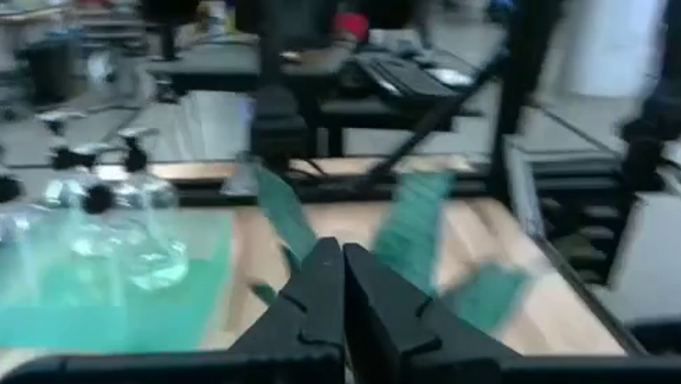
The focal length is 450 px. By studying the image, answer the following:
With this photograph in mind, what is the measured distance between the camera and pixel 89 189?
41.5cm

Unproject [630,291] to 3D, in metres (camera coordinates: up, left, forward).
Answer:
(-0.343, -0.996, 1.633)

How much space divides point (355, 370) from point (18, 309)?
49.1cm

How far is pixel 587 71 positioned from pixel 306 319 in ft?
12.711

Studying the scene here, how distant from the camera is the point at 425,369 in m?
0.056

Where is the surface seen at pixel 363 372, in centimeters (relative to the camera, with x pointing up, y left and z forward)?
(-3.3, -0.4, 8.3)

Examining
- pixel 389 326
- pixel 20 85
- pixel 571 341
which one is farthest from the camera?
pixel 20 85

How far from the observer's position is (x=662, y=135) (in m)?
0.689

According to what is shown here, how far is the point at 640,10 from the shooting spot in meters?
3.181

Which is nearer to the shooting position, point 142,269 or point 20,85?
point 142,269

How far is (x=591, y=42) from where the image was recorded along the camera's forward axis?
3299 mm

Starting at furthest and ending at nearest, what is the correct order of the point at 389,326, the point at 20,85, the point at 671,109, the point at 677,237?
the point at 20,85
the point at 677,237
the point at 671,109
the point at 389,326

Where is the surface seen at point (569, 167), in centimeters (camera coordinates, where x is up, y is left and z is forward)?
(4.0, -36.8, 75.6)

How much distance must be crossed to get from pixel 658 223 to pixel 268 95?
2035 millimetres

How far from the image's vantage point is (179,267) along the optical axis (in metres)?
0.543

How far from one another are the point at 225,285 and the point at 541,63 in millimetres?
507

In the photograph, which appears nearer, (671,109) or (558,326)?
(558,326)

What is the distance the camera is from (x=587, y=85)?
342.5 cm

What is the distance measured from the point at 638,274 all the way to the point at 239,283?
66.34 inches

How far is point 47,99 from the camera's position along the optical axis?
3.376 meters

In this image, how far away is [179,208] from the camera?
710 millimetres

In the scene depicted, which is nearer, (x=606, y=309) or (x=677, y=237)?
(x=606, y=309)

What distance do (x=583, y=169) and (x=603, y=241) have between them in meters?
0.119
